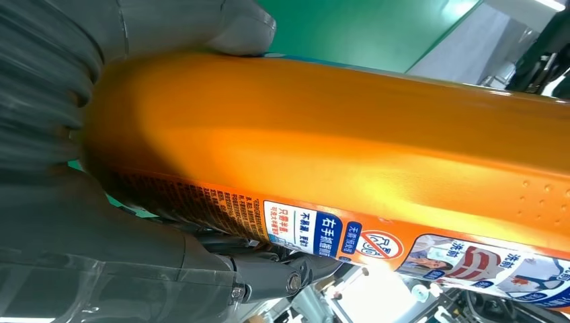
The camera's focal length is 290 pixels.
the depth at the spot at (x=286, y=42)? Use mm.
411 mm.

